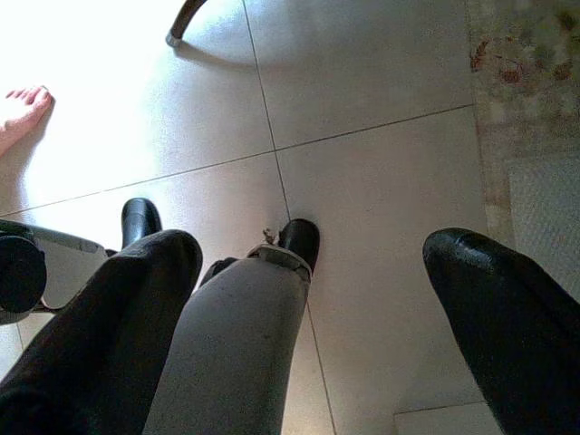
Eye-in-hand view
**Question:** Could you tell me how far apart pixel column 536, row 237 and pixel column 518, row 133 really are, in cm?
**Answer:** 17 centimeters

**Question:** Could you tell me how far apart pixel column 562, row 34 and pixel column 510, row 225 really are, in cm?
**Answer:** 30 centimeters

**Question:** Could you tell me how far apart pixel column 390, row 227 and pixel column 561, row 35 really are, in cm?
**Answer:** 40 centimeters

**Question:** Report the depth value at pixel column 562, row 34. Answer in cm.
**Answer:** 57 centimeters

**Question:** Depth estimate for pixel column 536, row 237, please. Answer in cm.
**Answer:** 58 centimeters

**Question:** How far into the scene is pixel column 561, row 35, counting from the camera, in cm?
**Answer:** 57 centimeters

